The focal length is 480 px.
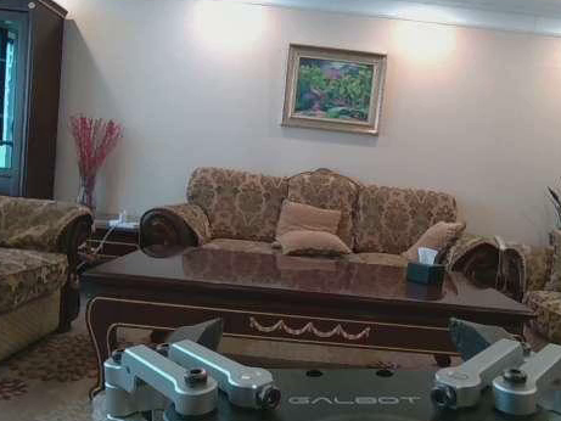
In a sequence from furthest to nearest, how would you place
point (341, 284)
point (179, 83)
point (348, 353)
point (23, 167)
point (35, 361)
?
1. point (179, 83)
2. point (23, 167)
3. point (348, 353)
4. point (35, 361)
5. point (341, 284)

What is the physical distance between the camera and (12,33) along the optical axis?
3.59m

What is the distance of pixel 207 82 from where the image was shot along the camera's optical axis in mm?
3925

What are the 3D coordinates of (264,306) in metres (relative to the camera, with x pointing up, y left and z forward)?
(-0.360, 0.058, 1.799)

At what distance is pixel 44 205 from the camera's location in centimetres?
253.3

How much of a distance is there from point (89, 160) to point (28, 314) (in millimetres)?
1882

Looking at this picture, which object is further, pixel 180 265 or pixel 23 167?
pixel 23 167

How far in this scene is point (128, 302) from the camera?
71.86 inches

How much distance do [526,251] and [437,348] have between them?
120.6cm

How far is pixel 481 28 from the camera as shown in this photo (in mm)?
3801

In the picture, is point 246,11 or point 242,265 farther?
point 246,11

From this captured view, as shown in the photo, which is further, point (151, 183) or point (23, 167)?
point (151, 183)

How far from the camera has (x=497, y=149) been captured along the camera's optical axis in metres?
3.83

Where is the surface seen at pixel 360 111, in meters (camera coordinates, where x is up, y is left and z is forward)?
(0.807, -0.656, 3.868)

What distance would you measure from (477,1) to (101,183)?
3384 millimetres

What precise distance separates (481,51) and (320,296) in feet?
9.86

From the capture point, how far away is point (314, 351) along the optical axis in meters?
2.52

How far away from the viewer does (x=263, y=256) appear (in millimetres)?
2489

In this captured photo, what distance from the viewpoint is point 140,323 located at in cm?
183.0

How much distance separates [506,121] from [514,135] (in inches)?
5.33

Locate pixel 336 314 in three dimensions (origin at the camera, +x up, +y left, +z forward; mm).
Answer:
(-395, -213, 1791)

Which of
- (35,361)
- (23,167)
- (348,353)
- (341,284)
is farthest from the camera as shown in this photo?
(23,167)

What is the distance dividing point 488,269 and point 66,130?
3395 mm
